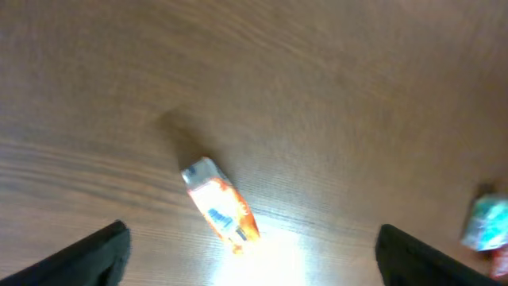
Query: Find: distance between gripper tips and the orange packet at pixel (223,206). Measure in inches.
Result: About 3.9in.
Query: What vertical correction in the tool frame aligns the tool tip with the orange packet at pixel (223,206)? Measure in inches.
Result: Down: 2.0in.
